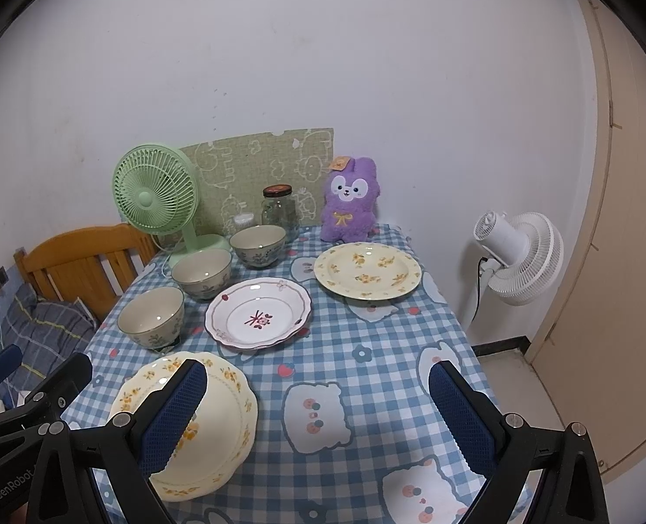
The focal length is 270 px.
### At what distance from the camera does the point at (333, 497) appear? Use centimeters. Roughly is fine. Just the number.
19

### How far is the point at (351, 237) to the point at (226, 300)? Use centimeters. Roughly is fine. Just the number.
33

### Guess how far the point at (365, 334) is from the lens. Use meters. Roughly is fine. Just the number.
0.40

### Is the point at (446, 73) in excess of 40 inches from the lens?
No

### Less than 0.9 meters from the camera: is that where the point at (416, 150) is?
Yes

